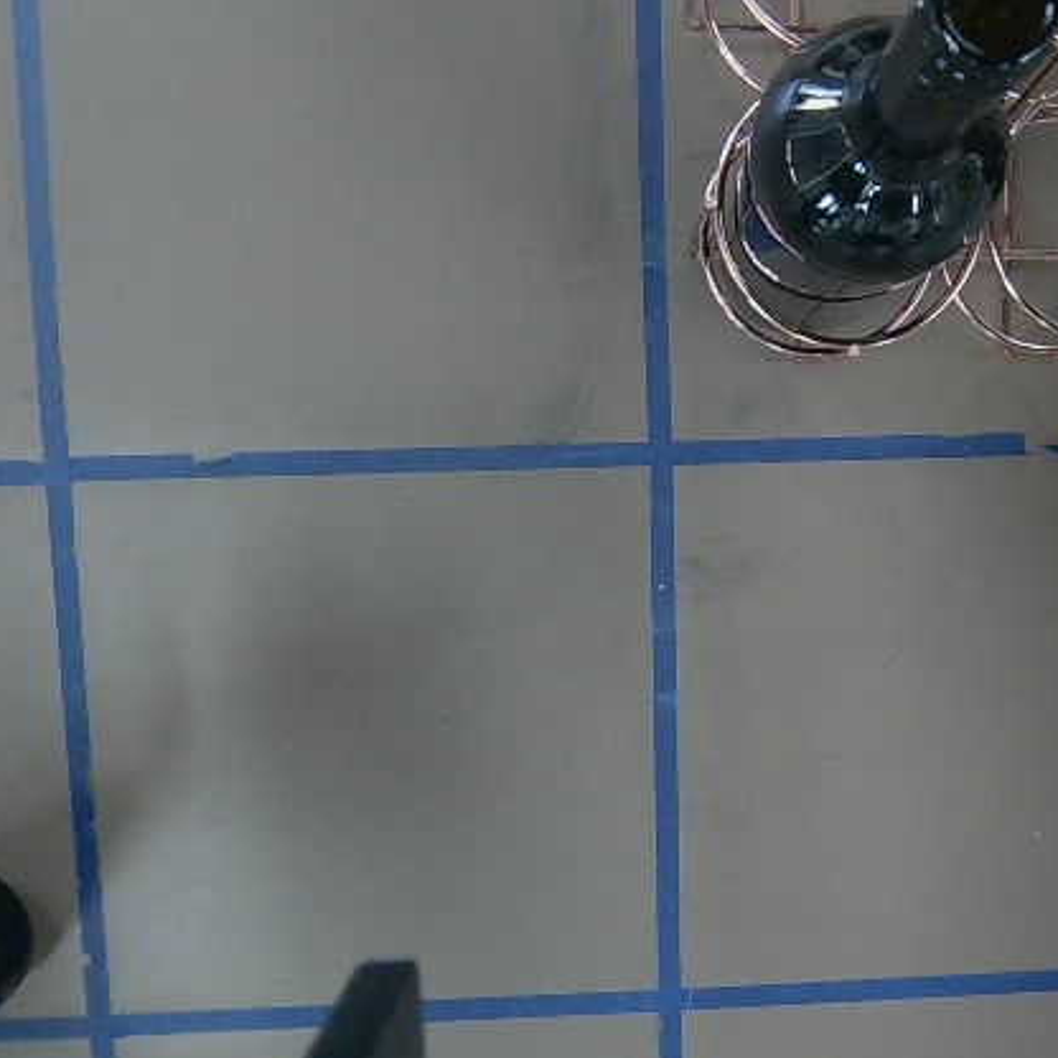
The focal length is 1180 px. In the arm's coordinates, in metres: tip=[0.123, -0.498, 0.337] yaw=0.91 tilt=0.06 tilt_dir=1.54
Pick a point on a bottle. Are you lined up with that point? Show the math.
Bottle: at (878, 128)
Spot straight below the gripper: (680, 638)
Offset right in the image ≈ 0.043 m
Offset up in the image ≈ 0.151 m
Image right, in the arm's axes = (cos(yaw), sin(yaw)) = (cos(0.91), sin(0.91)) = (0.614, 0.790)
Image up, in the arm's axes = (-sin(yaw), cos(yaw)) = (-0.790, 0.614)
Move = offset right × image right + offset up × image up = 0.043 × (0.614, 0.790) + 0.151 × (-0.790, 0.614) = (-0.093, 0.127) m
New position = tip + move = (0.123, -0.498) + (-0.093, 0.127) = (0.030, -0.371) m
Length of the move = √((-0.093)² + 0.127²) = 0.157 m
Lined up (within 0.02 m)? 0.157 ≥ 0.02, so no
